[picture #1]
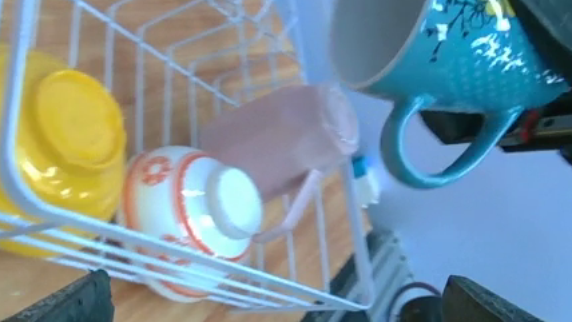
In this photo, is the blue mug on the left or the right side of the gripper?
right
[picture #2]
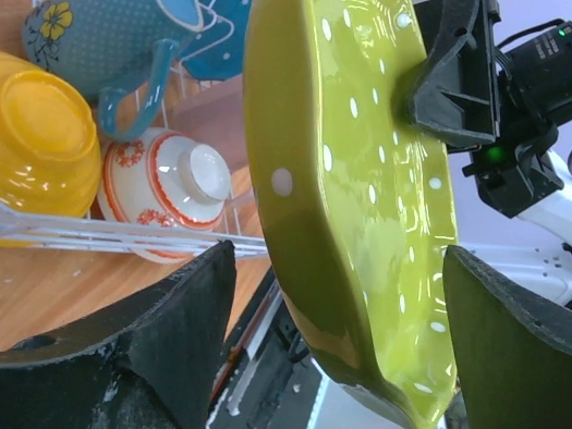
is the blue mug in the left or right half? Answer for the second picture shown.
left
